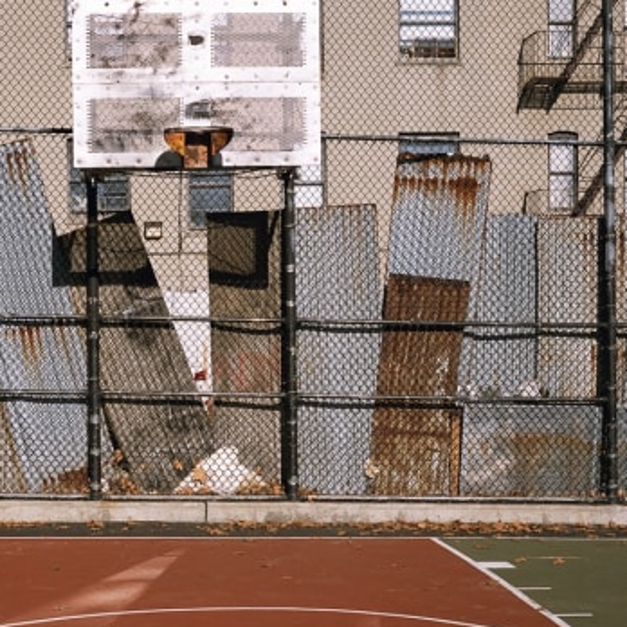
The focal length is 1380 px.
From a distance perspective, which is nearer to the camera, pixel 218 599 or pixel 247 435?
pixel 218 599

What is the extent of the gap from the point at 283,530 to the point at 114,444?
72.1 inches

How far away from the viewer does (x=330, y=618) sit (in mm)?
8406

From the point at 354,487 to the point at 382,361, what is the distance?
1190 millimetres

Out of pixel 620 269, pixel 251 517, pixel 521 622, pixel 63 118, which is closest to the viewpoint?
pixel 521 622

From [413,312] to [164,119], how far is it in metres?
2.88

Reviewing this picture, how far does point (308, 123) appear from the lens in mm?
12328

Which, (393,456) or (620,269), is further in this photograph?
(620,269)

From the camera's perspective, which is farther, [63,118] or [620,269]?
[63,118]

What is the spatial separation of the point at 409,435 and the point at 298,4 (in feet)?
13.2

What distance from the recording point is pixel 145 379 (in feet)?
41.6

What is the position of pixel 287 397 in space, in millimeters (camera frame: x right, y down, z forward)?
(-235, 748, 12328)

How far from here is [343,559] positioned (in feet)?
34.8

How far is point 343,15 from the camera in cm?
2808

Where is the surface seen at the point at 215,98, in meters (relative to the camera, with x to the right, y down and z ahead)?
(-0.88, -1.92, 12.32)

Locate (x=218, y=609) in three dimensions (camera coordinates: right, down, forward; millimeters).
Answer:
(-592, 1856, 8597)

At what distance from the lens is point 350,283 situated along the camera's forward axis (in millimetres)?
12768

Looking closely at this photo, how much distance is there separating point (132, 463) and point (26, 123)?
1629 centimetres

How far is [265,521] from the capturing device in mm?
12198

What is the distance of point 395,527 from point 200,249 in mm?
14741

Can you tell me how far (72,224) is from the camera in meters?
24.7

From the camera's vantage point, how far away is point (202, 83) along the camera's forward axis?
12.3 m

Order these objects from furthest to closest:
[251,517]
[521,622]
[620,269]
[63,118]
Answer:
[63,118] > [620,269] > [251,517] > [521,622]
